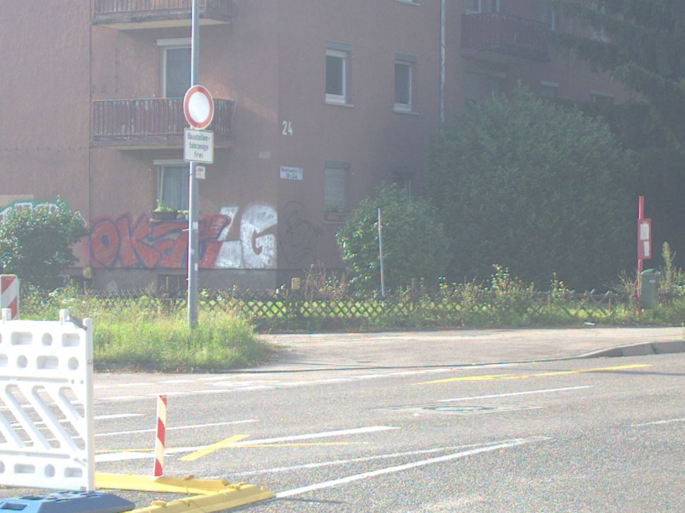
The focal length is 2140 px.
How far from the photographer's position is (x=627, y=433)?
1785 centimetres

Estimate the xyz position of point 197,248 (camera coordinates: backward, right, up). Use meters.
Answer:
(-49.55, -3.37, 0.20)

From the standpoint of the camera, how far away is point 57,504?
38.4 ft

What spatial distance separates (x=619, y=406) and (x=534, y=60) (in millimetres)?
37213

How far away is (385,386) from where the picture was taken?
79.8 ft

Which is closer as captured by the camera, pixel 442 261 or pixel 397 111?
pixel 442 261

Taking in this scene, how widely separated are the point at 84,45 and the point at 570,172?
11.9 meters

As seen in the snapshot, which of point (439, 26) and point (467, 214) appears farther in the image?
point (439, 26)

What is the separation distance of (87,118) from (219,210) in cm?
434

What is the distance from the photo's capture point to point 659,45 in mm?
53134

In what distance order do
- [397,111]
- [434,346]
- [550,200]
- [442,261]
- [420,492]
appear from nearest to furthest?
[420,492]
[434,346]
[442,261]
[550,200]
[397,111]

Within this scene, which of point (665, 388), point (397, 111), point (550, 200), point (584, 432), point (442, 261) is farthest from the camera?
point (397, 111)

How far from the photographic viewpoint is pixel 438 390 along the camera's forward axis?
76.4ft

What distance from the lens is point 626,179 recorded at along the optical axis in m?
49.8

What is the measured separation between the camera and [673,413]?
20.2 meters

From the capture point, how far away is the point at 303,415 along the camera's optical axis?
781 inches

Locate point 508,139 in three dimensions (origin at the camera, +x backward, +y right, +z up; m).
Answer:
(-49.68, 3.87, 2.69)

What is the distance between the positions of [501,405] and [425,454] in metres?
5.08

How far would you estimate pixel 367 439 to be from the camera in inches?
674

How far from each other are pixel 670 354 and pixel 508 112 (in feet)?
66.5

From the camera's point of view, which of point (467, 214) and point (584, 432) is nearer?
point (584, 432)

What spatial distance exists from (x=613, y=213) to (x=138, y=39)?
11.8 metres

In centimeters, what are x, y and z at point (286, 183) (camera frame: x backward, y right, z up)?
(-4830, -127, 165)
